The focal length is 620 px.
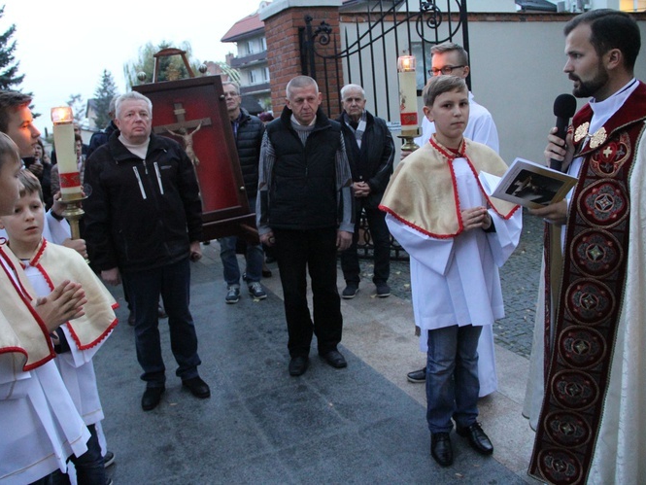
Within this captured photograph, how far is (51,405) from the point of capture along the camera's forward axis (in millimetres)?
2204

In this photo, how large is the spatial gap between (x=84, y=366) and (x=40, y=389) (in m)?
0.98

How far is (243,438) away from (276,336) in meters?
1.75

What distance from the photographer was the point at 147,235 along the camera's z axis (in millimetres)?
4061

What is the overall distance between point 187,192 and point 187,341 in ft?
3.40

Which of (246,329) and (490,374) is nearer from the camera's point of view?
(490,374)

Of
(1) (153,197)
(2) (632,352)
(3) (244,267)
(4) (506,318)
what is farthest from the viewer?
(3) (244,267)

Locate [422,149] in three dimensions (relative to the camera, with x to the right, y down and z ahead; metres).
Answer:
(0.51, -0.48, 3.24)

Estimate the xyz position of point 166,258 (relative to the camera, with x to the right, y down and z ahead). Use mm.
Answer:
(-1036, 103, 4121)

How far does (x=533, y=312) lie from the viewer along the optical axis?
5557mm

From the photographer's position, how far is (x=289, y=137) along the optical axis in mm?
4439

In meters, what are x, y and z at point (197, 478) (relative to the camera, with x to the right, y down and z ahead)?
(-0.68, 1.27, 3.35)

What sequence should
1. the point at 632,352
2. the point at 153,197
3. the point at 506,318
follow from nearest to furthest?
the point at 632,352, the point at 153,197, the point at 506,318

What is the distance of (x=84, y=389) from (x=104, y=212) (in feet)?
4.43

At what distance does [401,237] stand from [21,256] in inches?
71.9

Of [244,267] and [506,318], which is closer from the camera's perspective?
[506,318]

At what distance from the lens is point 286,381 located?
4474 millimetres

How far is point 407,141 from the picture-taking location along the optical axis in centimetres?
343

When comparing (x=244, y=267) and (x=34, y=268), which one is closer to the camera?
(x=34, y=268)

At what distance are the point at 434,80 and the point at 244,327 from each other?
3.30 m

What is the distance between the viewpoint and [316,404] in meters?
4.07

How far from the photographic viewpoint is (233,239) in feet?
22.0

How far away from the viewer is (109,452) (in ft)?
11.8
